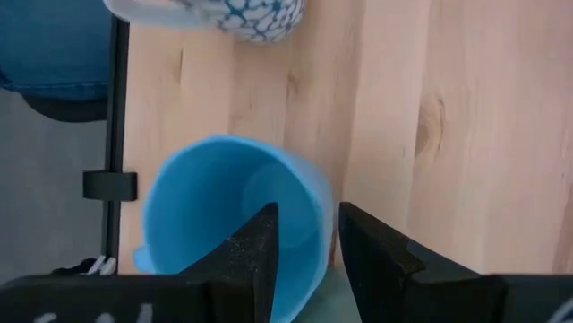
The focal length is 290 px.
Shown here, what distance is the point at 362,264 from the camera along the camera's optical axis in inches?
3.24

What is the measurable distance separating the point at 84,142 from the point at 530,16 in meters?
1.381

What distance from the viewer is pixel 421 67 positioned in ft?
0.631

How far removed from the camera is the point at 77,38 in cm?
38.8

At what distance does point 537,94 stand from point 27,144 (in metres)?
1.669

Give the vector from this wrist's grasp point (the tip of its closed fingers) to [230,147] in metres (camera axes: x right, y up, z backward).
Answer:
(-0.039, 0.027, -0.038)

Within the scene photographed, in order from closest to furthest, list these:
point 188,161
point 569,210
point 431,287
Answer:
point 431,287
point 188,161
point 569,210

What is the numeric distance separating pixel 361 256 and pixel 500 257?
15.7cm

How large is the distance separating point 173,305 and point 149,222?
0.392 ft

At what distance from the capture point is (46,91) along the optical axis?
46.7cm

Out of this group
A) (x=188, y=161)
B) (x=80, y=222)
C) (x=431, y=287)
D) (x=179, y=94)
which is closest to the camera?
(x=431, y=287)

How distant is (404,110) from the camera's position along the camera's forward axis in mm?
197

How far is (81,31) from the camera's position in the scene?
381 mm

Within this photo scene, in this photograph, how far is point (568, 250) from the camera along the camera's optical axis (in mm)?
173

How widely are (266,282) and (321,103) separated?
162 millimetres

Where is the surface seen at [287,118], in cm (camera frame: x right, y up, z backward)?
(0.1, 3.5, -22.3)

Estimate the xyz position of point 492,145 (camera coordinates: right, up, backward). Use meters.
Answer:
(0.131, 0.012, -0.182)

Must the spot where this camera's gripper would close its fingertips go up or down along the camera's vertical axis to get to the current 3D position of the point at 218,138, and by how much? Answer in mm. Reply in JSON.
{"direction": "up", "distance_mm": 30}

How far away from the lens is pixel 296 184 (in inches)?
8.73

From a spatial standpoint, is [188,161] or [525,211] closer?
[188,161]

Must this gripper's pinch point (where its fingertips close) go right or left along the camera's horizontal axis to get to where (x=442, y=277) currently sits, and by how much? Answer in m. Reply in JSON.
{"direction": "right", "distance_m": 0.020}

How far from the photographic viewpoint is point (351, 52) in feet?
0.675

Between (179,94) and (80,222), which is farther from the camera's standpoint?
(80,222)

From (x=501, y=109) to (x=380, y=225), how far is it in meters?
0.153

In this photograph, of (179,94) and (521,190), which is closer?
(521,190)

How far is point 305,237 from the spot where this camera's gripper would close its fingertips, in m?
0.118

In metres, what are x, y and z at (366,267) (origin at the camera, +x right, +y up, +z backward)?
(0.022, -0.028, -0.079)
